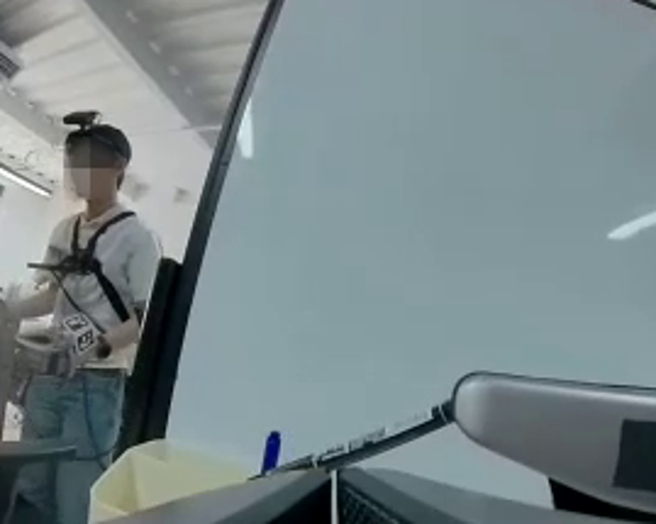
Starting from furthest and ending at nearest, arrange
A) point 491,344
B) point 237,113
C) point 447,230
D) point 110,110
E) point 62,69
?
point 110,110 → point 62,69 → point 237,113 → point 447,230 → point 491,344

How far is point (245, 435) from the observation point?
0.965ft

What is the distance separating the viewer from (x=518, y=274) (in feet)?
1.04

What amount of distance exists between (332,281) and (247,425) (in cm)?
14.9

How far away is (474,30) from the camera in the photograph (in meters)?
0.42

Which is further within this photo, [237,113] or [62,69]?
[62,69]

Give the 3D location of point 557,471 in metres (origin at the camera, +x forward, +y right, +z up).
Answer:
(0.088, 0.068, -0.061)

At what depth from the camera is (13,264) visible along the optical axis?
11.702ft

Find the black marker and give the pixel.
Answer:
(364,447)

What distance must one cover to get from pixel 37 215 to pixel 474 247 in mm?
5007

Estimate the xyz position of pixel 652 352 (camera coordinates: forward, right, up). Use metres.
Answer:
(0.278, 0.312, -0.079)

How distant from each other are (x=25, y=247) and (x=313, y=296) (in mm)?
4841

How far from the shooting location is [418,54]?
1.347ft

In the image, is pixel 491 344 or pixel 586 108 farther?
pixel 586 108

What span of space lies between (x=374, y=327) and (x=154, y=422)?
0.22m

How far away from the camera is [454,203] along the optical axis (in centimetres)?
34.5

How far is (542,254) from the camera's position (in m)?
0.32

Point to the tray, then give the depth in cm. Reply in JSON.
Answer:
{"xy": [157, 474], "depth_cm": 24.2}

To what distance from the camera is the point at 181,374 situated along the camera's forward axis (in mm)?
316
